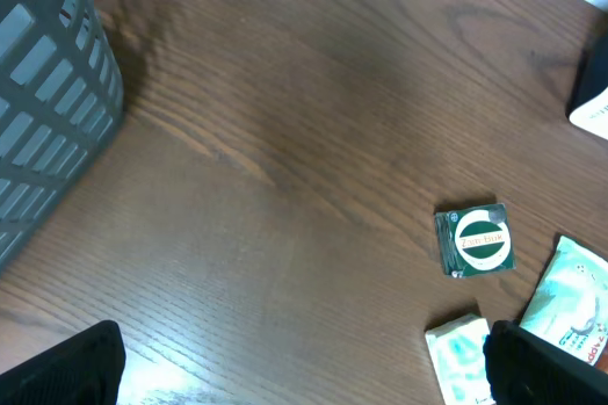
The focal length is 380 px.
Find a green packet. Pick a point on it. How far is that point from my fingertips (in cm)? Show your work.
Where the fingertips would meet: at (296, 343), depth ~ 9.5 cm
Green packet: at (475, 238), depth ~ 34.5 cm
Ahead = object depth - fingertip depth = 34.5 - 9.5 = 25.0 cm
Right of the fingertips ~ 16.2 cm
Down from the fingertips ~ -0.7 cm
Total distance = sqrt(ahead**2 + right**2 + down**2) = sqrt(25.0**2 + 16.2**2 + (-0.7)**2) = 29.8 cm
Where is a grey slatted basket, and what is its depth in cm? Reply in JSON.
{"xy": [26, 81], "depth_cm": 18.3}
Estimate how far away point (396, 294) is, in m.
0.35
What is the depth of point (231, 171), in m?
0.34
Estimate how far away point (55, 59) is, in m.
0.19
